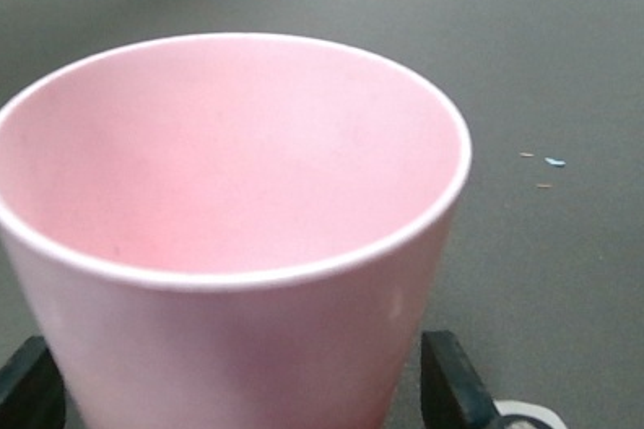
Would you say the cup near (220, 208) is less than 10 cm from the gripper's fingertips?
A) Yes
B) No
A
